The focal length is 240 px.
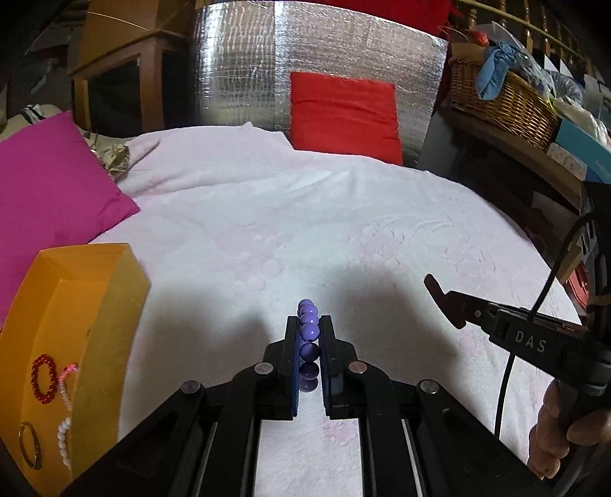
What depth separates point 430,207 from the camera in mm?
434

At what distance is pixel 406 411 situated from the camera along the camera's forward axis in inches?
2.45

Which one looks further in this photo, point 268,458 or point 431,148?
point 431,148

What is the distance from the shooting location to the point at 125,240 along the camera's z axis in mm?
288

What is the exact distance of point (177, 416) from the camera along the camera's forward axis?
51 mm

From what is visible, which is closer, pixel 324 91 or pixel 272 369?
pixel 272 369

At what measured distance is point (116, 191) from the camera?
327 millimetres

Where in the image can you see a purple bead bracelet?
(308, 333)

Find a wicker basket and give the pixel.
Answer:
(504, 99)

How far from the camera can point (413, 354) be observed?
0.202 metres

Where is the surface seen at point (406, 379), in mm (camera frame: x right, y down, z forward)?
(93, 107, 183)

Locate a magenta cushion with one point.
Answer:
[50,183]

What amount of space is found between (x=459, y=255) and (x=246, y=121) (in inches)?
35.08

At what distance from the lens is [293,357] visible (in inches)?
3.34

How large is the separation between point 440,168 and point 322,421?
1.202 m

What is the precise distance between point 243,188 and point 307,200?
0.426ft

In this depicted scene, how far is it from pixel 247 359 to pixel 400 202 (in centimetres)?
39.6

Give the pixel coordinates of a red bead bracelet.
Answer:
[41, 379]

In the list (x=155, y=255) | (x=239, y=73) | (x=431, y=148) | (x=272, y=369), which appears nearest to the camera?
(x=272, y=369)

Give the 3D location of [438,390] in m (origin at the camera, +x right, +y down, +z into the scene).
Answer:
(0.045, 0.043, 0.061)

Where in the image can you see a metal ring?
[29,445]

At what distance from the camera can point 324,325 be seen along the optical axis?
11.0cm

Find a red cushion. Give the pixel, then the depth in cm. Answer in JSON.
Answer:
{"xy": [344, 114], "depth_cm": 66.9}
